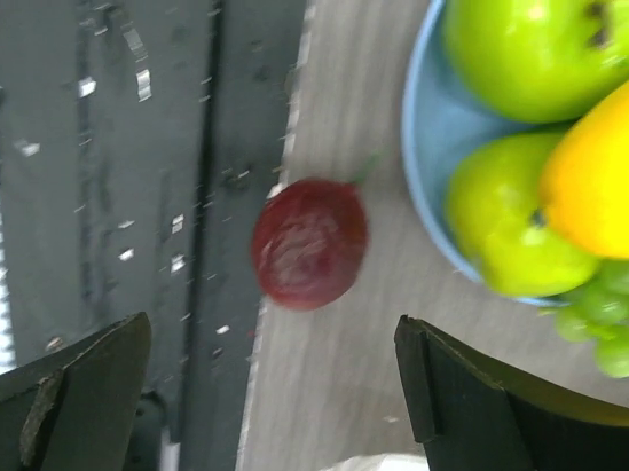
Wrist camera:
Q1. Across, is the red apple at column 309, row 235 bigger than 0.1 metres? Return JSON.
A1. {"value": false}

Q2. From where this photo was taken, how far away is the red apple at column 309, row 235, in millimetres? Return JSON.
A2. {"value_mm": 191}

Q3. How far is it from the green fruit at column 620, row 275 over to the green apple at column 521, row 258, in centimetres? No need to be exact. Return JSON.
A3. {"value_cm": 4}

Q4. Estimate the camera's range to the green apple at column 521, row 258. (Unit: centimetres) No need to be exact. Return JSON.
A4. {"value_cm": 18}

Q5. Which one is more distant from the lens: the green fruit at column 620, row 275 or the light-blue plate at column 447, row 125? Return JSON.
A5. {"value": "light-blue plate"}

